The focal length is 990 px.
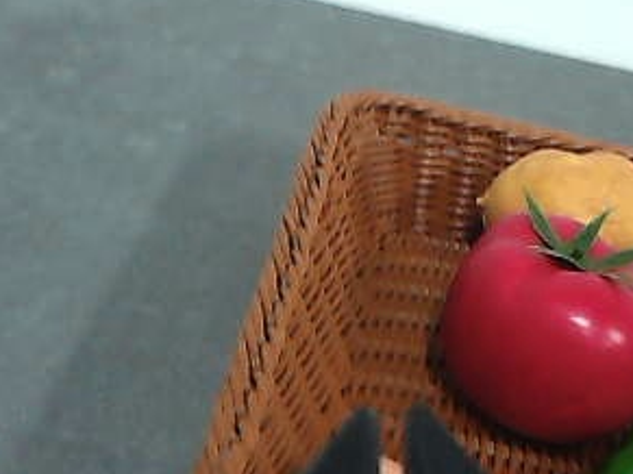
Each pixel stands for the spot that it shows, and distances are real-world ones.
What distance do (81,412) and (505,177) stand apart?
19.8 centimetres

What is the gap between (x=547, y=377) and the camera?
1.076 ft

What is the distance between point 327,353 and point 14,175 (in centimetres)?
19.0

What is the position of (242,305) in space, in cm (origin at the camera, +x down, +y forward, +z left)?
(2.8, 41.1, 3.0)

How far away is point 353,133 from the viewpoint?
44.0 centimetres

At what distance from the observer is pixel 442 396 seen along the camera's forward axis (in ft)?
1.22

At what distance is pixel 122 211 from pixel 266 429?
19.5 centimetres

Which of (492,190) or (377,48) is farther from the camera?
(377,48)

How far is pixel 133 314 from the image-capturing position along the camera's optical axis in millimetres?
394

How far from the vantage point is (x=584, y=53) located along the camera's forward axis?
74.6 centimetres

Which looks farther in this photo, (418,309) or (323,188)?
(418,309)

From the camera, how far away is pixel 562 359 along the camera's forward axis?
1.062 feet

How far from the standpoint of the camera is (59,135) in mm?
496

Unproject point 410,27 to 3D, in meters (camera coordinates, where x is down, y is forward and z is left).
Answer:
(-0.157, 0.730, -0.070)

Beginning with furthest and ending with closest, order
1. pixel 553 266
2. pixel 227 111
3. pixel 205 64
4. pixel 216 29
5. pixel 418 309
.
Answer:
pixel 216 29, pixel 205 64, pixel 227 111, pixel 418 309, pixel 553 266

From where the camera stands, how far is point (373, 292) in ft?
1.38

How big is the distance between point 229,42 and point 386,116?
0.702 feet
